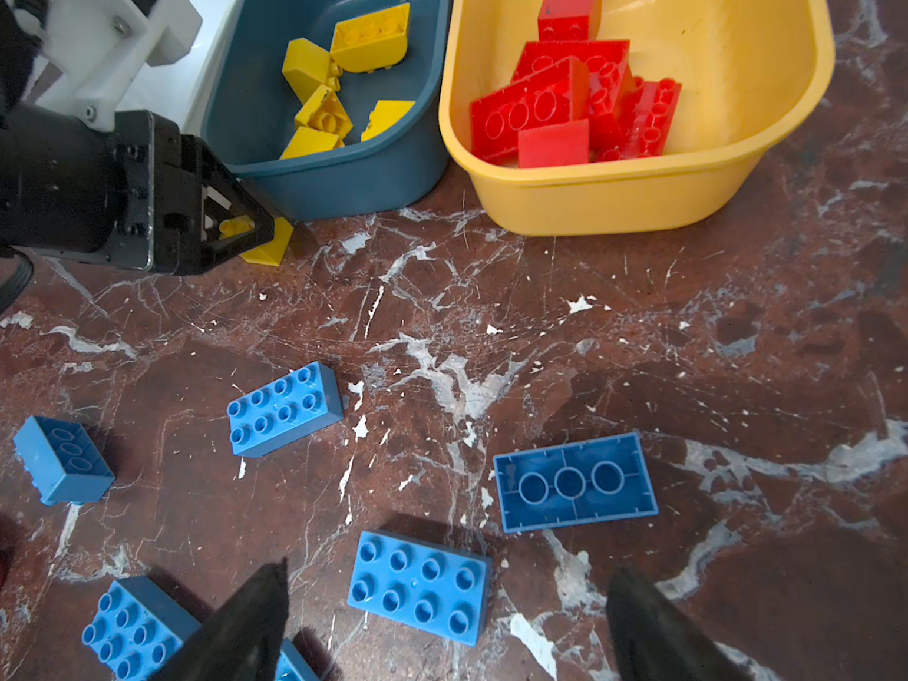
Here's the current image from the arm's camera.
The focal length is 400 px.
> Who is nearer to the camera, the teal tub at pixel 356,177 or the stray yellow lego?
teal tub
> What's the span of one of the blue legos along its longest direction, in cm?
7.0
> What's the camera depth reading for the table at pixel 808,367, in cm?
18.3
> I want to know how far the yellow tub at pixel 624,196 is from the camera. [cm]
18.6
